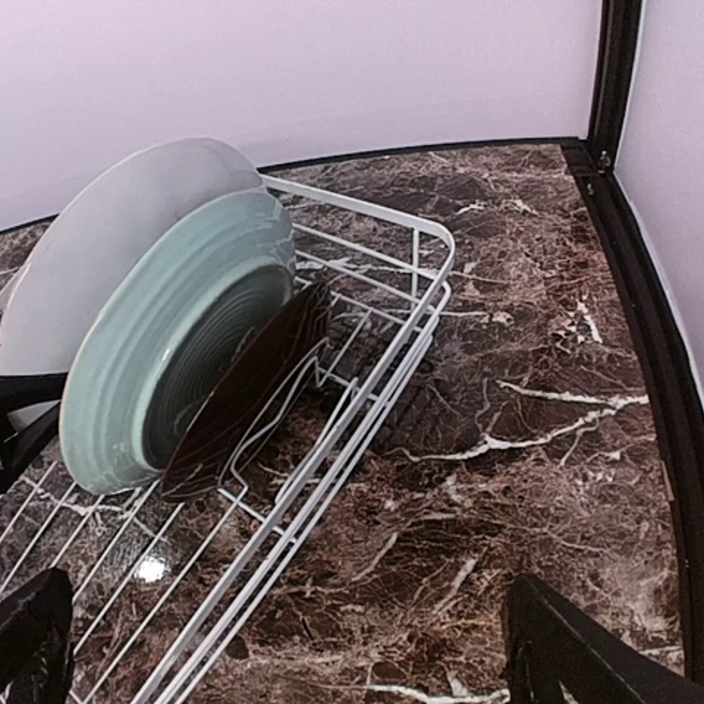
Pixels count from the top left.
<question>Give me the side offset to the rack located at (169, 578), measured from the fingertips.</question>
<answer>left by 3.3 inches</answer>
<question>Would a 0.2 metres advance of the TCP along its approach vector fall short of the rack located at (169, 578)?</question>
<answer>no</answer>
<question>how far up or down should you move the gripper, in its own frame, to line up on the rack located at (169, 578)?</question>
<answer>down by 7.8 inches</answer>
